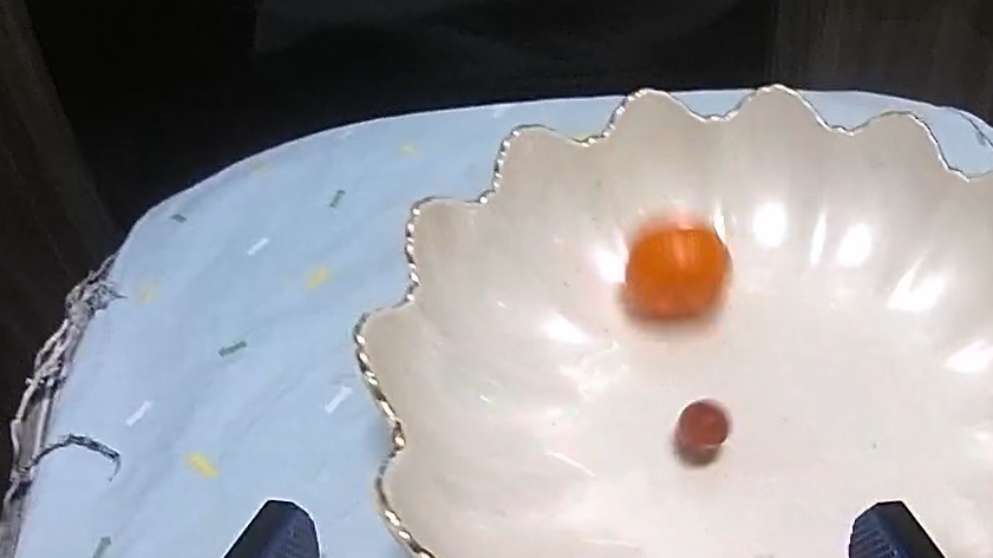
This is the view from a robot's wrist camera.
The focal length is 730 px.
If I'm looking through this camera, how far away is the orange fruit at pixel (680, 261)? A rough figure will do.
29 cm
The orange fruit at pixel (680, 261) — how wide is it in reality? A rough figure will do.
4 cm
